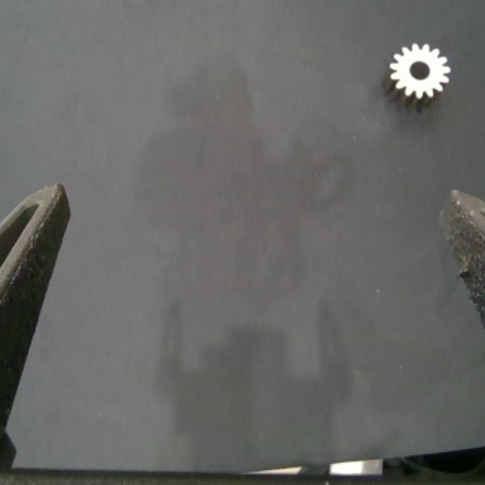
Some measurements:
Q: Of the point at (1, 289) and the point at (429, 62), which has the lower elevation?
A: The point at (429, 62).
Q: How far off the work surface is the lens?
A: ~355 millimetres.
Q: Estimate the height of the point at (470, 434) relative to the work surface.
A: ~0 millimetres.
